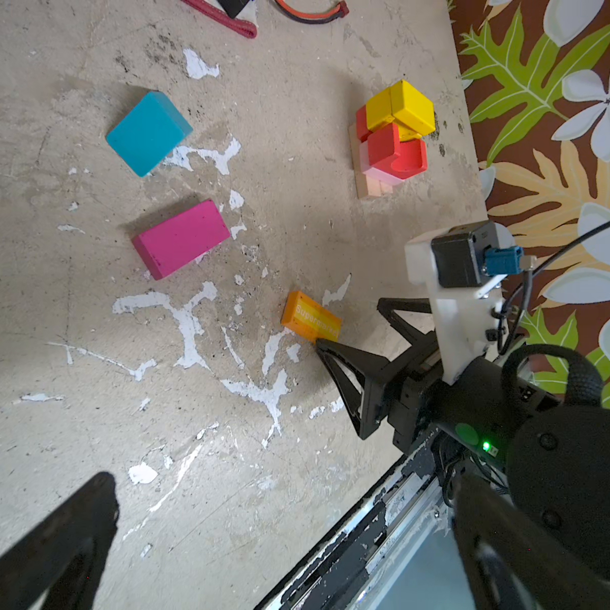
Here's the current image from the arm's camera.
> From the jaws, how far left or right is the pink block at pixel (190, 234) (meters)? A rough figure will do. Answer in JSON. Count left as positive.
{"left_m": 0.06}
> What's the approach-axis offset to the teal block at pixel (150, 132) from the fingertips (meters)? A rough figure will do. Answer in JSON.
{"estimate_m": 0.18}
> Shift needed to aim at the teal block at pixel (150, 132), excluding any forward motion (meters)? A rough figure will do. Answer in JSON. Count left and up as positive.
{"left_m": 0.08, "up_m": 0.08}
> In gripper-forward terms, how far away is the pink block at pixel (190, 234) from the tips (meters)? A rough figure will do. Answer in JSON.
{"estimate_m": 0.16}
